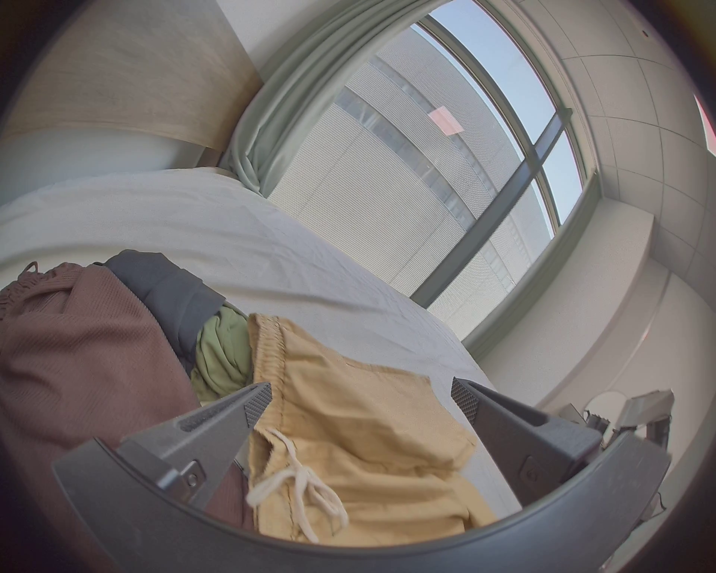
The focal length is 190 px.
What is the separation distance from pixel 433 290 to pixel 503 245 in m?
0.766

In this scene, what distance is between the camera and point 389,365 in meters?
0.430

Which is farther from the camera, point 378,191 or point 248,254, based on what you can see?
point 378,191

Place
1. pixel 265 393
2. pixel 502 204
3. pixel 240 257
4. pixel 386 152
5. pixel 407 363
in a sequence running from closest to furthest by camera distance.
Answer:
pixel 265 393, pixel 240 257, pixel 407 363, pixel 386 152, pixel 502 204

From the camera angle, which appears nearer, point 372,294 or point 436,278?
point 372,294

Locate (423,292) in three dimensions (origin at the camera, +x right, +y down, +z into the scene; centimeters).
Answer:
(52.6, 4.4, 146.9)

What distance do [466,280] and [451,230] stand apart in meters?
0.434

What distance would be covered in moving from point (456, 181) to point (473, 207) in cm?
26.5

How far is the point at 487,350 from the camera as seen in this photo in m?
1.728

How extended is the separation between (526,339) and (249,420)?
232.1cm

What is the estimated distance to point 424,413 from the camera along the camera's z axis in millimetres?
337

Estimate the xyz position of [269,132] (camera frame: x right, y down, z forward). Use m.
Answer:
(-0.397, -0.702, 0.687)

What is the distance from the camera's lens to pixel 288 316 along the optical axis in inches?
13.08

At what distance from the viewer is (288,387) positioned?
0.164 meters

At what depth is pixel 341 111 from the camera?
2.736 ft

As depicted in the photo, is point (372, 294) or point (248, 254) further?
point (372, 294)

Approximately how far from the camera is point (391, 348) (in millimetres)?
509

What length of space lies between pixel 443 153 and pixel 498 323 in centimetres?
154.9

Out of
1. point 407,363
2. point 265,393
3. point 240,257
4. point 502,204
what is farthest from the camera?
point 502,204

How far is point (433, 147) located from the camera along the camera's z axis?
3.363ft

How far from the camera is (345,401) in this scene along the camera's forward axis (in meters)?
0.178

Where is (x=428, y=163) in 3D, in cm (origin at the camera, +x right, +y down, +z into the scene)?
(46.5, -79.9, 107.5)

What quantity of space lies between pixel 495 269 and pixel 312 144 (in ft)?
5.583
